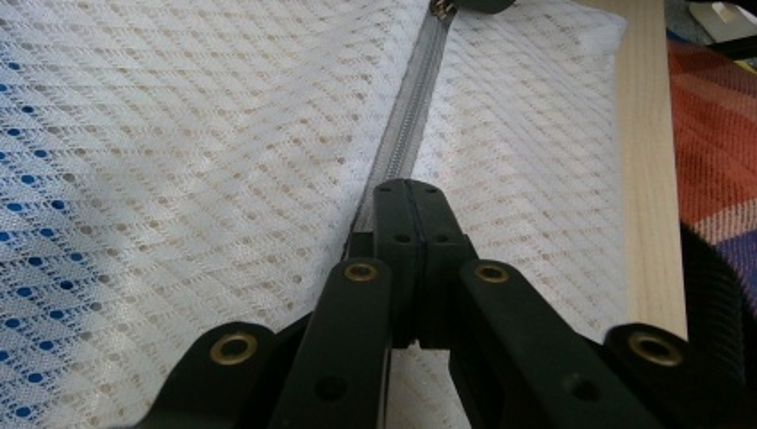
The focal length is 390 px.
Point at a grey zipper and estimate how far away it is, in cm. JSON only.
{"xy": [393, 161], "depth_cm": 11.6}
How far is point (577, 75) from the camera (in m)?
0.150
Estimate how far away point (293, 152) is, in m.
0.117
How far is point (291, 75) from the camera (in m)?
0.131
